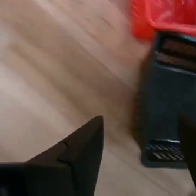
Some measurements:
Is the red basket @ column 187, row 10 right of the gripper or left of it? right
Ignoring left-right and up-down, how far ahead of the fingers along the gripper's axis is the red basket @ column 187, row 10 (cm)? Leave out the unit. 15.8
